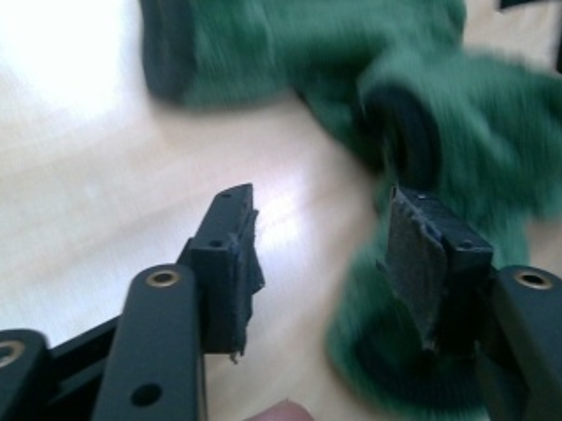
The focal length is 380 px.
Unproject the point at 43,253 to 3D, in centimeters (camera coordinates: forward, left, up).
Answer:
(10.4, 6.5, -1.2)

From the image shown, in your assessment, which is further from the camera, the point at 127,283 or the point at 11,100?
the point at 11,100

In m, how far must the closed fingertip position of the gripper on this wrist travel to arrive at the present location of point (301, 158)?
0.045

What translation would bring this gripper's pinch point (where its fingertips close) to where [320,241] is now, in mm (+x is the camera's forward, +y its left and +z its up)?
(19, -2, -4)

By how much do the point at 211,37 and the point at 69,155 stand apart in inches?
2.52

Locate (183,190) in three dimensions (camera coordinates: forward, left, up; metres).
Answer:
(0.127, 0.032, 0.007)

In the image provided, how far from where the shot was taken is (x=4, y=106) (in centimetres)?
12.5

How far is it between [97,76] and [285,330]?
116 millimetres

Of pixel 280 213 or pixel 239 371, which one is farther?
pixel 280 213

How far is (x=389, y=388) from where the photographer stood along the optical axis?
99 mm

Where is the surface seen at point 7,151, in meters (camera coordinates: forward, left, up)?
(0.117, 0.084, 0.018)

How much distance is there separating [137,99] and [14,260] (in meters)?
0.071

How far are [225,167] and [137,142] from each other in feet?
0.103

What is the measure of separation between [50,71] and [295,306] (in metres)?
0.122

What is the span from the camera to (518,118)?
132mm

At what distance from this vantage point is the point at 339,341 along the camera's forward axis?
10.9cm

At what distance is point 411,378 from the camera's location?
0.334ft

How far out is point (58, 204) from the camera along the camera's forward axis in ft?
0.370

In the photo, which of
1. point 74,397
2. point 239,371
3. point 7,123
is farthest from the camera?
point 7,123

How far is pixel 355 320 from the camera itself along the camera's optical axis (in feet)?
0.350

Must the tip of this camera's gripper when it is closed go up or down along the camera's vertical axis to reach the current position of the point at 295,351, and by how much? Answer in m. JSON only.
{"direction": "down", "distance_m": 0.034}

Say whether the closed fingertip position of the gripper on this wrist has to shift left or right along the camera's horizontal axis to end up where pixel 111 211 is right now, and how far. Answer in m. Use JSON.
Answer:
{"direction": "left", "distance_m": 0.063}

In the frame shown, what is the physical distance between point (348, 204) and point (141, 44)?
10.7 cm

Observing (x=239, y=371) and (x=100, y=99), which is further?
(x=100, y=99)

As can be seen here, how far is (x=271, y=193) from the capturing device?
0.447 ft

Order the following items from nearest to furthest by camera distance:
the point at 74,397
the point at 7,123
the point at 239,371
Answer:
the point at 74,397 < the point at 239,371 < the point at 7,123

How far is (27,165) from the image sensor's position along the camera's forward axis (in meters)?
0.116
